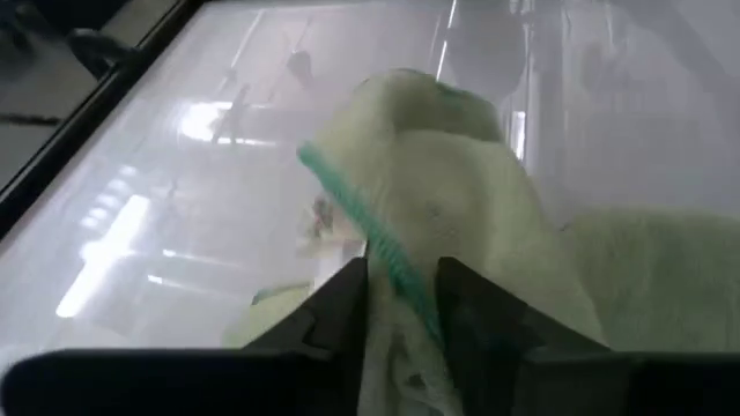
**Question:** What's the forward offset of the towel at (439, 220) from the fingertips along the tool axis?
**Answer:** 1.1 centimetres

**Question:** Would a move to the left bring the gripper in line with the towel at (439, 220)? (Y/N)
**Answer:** N

